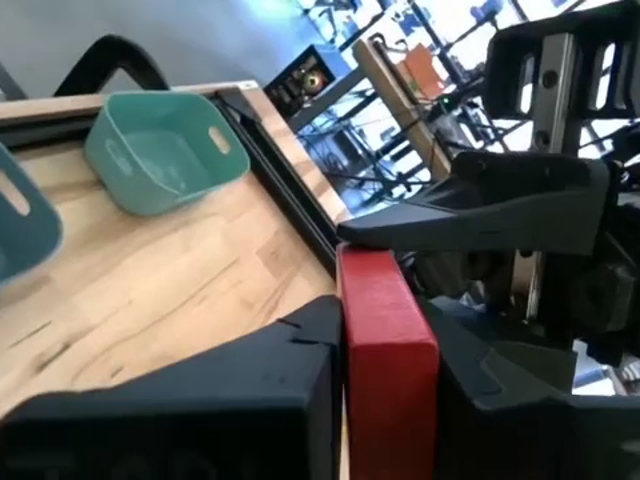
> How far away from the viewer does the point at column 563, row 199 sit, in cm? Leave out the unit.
13.1
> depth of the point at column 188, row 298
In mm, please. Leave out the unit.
403
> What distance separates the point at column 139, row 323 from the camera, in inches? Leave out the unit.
13.9
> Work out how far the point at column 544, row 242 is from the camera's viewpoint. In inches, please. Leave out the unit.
5.3
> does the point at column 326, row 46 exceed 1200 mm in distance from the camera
yes
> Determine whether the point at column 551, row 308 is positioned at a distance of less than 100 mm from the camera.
no
